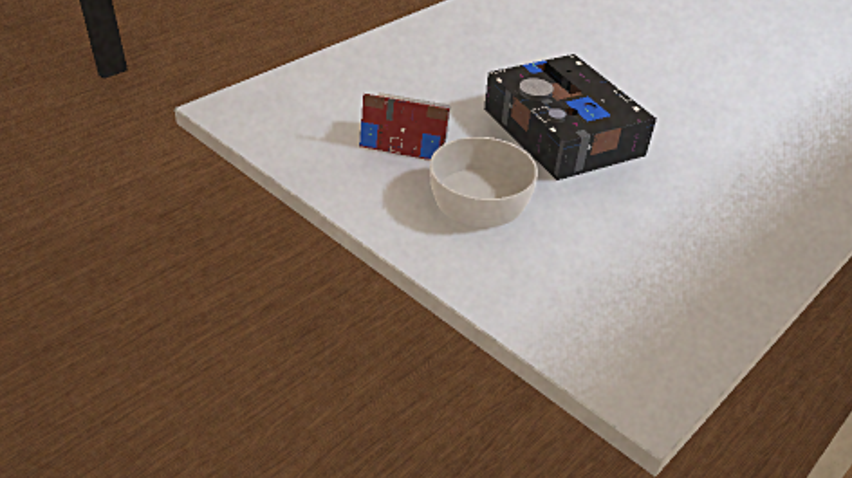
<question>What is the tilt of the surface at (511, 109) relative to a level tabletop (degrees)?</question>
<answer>89 degrees.</answer>
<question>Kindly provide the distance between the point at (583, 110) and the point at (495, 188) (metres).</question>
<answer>0.18 meters.</answer>
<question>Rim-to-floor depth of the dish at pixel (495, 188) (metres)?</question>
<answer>0.05 meters.</answer>
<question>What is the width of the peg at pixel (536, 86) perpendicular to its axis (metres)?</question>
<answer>0.05 meters.</answer>
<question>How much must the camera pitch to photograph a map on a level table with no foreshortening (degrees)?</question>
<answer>49 degrees.</answer>
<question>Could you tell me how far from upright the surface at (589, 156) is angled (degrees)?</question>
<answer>0 degrees.</answer>
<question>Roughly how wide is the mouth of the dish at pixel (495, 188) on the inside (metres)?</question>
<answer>0.14 meters.</answer>
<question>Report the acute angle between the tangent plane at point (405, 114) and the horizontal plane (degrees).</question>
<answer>75 degrees.</answer>
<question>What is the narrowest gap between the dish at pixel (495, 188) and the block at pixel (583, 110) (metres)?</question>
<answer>0.05 meters.</answer>
